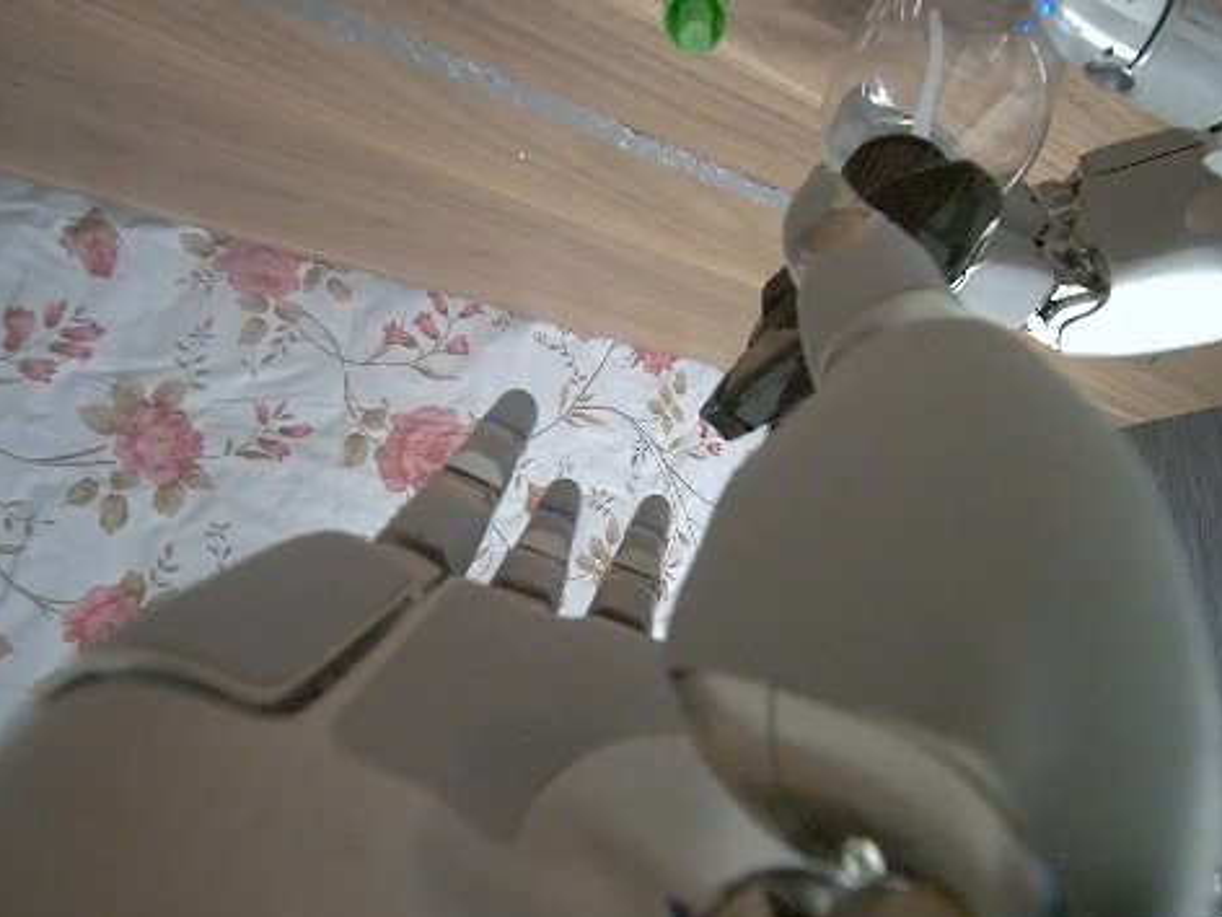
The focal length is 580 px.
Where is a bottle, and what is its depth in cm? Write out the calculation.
Location: (946, 76)
Opposite edges: (835, 72), (1051, 98)
Size in pixels = √((1051 − 835)² + (98 − 72)²) = 218 px
True size ≈ 7.8 cm
Distance from the camera = focal length × true size ÷ size in pixels = 580 × 7.8 ÷ 218 = 20.8 cm
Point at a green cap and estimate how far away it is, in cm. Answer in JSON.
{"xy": [692, 40], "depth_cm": 15.9}
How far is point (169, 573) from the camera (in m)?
0.443
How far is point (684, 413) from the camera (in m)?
0.665
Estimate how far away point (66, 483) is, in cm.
42.3
